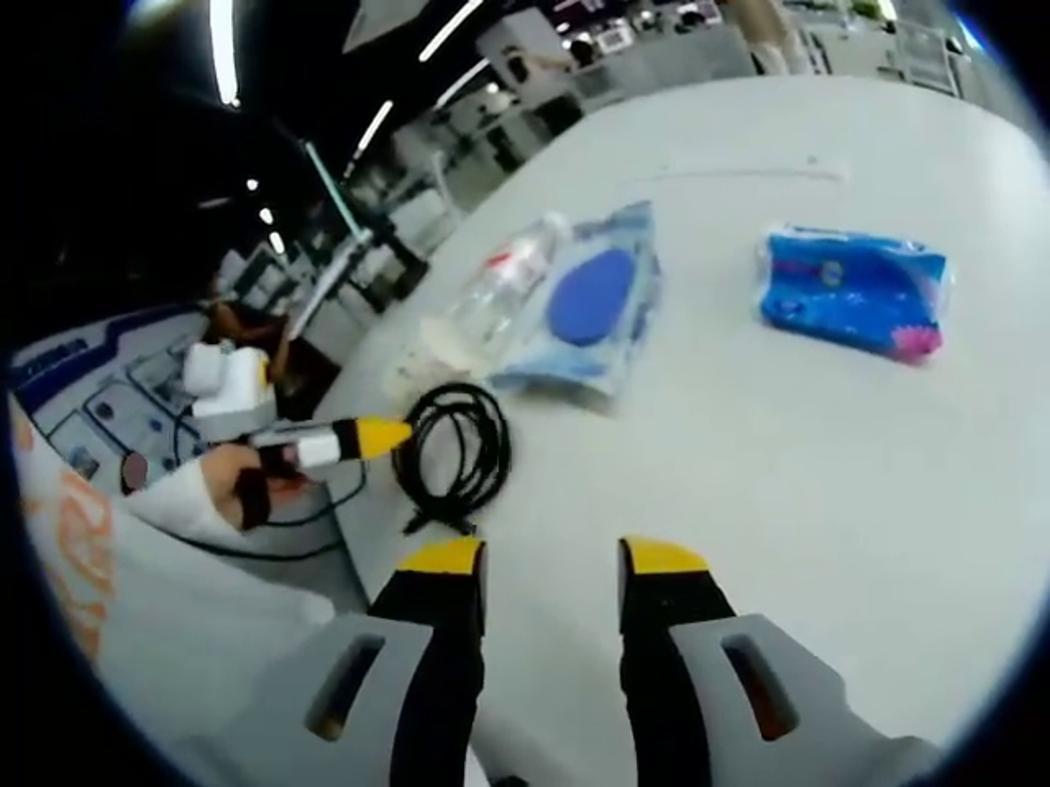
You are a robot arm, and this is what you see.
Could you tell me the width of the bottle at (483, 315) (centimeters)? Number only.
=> 5.7
